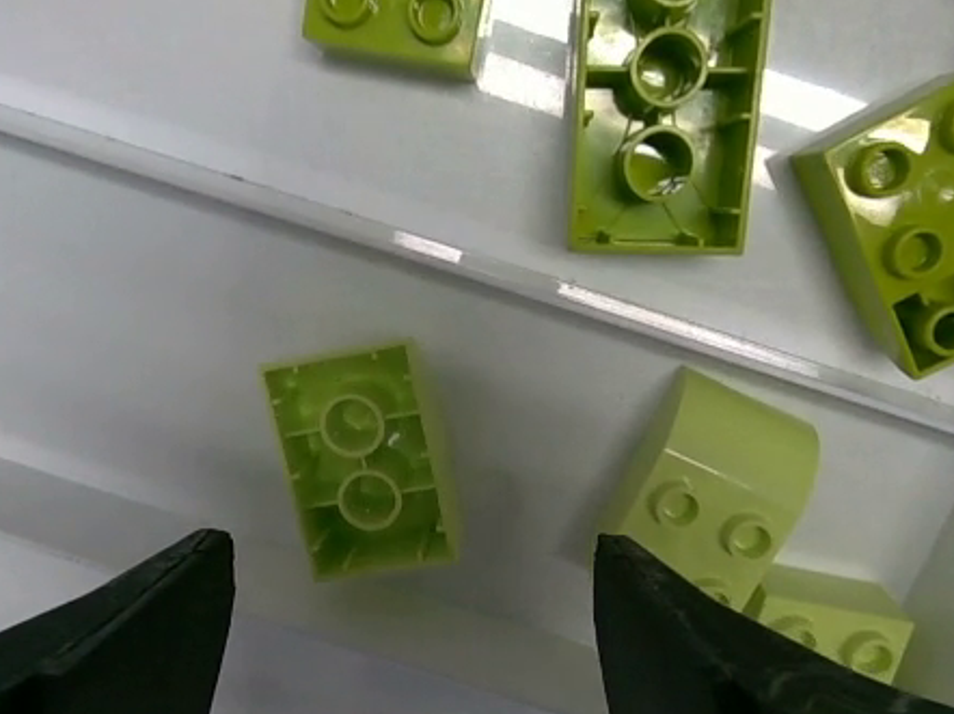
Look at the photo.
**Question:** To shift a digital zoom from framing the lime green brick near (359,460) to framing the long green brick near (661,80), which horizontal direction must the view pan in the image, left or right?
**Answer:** right

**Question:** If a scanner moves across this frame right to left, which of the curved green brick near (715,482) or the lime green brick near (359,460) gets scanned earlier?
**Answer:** the curved green brick

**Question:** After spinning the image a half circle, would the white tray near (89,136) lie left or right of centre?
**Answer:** right

